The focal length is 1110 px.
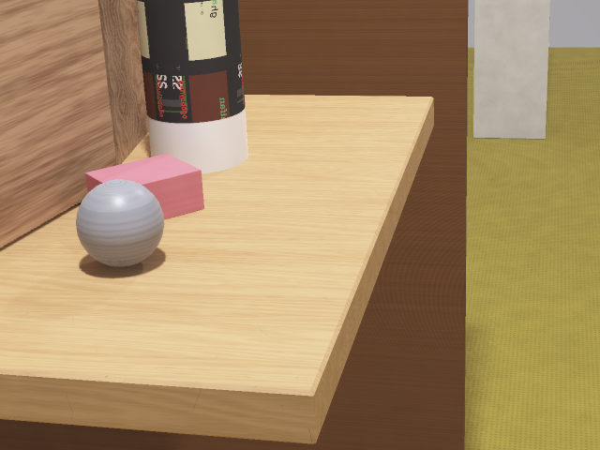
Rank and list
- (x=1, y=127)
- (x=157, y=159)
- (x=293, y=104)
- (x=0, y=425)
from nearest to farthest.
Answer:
1. (x=1, y=127)
2. (x=157, y=159)
3. (x=293, y=104)
4. (x=0, y=425)

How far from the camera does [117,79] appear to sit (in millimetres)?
861

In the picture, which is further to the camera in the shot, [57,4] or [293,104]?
[293,104]

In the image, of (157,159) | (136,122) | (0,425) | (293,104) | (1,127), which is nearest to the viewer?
(1,127)

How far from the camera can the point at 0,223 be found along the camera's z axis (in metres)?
0.709

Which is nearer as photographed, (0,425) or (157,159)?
(157,159)

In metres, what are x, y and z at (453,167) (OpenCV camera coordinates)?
(0.180, -0.068, 1.301)

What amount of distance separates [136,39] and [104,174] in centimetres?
19.7

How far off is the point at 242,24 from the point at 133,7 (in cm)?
39.7

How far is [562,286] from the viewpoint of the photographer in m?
2.738

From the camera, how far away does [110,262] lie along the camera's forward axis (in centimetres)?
66.4

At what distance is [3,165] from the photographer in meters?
0.705

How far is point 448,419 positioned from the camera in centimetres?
142.7

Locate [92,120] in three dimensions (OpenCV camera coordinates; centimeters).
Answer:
(-14.7, -7.4, 78.8)

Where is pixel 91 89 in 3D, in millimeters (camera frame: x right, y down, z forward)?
(-147, -96, 783)

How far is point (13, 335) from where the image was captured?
600 mm

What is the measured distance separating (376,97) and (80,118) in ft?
1.106

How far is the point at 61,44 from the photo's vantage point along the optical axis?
2.447 ft

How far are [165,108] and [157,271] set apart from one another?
194 millimetres

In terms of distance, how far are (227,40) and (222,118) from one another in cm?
5.8

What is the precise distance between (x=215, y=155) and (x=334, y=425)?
2.341ft

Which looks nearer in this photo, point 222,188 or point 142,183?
point 142,183

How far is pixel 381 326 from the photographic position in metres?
1.399
